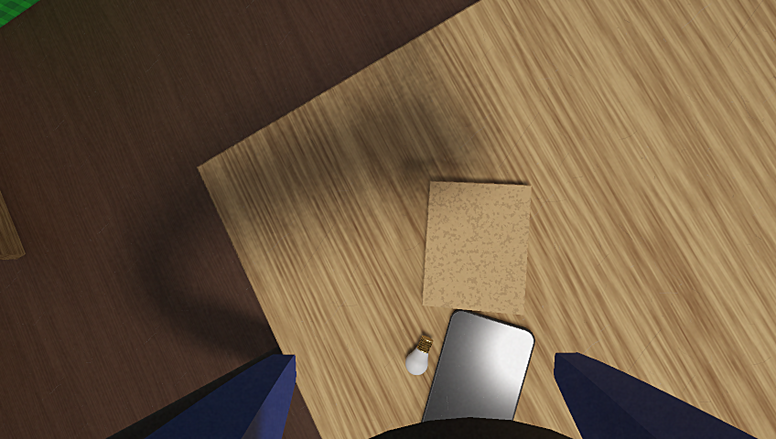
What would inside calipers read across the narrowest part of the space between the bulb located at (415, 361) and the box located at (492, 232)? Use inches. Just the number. 1.1
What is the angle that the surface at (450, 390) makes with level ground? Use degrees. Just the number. 0
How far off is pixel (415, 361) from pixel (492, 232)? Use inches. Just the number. 5.3
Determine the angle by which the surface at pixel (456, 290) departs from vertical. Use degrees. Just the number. 90
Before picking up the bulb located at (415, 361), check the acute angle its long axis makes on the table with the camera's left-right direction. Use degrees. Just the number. 66
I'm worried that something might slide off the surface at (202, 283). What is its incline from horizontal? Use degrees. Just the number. 0
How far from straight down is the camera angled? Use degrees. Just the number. 11
